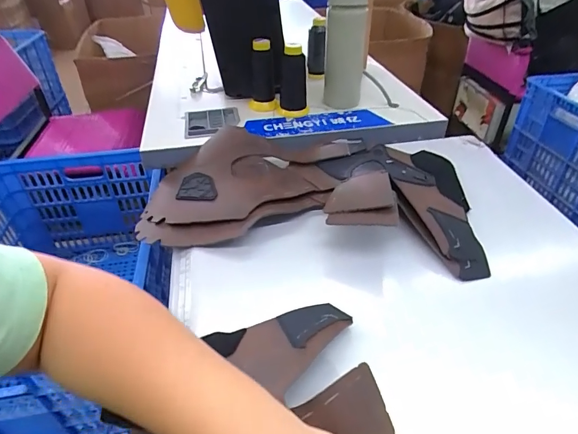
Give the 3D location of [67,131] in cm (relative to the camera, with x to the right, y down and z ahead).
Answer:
(-75.8, -29.2, 134.4)

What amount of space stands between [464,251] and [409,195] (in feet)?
0.302

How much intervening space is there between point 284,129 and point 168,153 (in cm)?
19.6

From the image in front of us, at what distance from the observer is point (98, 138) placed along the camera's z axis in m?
1.349

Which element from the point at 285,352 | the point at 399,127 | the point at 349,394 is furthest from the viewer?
the point at 399,127

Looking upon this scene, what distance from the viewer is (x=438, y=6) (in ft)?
7.464

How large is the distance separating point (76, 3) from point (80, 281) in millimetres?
2673

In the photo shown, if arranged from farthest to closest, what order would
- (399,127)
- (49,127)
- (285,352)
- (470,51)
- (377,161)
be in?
(470,51), (49,127), (399,127), (377,161), (285,352)

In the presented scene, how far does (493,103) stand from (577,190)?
0.625 metres

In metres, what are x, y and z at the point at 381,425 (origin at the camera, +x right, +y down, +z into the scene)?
(0.072, 0.162, 0.304)

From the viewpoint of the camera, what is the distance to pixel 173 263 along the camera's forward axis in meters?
0.482

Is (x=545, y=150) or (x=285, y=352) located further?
(x=545, y=150)

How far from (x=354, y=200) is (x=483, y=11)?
1380 mm

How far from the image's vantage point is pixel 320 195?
53.2cm

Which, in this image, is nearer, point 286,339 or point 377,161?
point 286,339

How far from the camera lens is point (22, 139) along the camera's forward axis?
4.829 feet

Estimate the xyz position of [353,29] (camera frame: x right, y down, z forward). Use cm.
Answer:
(11.4, -33.1, 69.1)

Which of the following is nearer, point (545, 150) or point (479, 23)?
point (545, 150)

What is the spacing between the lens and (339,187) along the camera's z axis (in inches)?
20.00

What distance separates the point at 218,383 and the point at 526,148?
1.219 meters

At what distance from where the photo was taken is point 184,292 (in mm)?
452

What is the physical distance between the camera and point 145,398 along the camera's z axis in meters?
0.253

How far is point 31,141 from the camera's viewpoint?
1.456m
